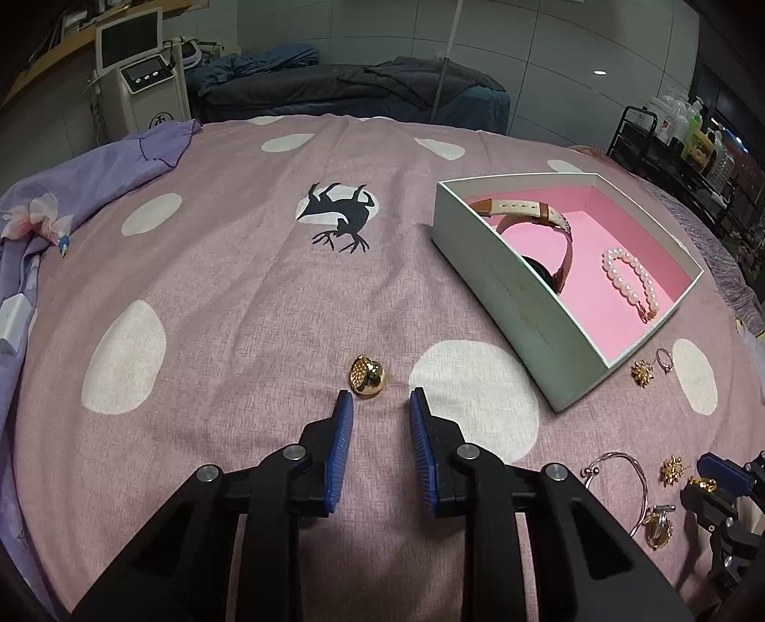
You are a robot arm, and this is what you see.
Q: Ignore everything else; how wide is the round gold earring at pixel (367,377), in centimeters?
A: 1.6 cm.
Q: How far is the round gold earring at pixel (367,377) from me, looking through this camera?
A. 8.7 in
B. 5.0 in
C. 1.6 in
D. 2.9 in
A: B
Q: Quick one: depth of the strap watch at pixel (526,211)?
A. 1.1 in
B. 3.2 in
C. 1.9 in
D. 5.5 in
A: D
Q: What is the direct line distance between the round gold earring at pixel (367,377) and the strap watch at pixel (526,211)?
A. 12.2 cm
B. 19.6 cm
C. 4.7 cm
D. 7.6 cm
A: A
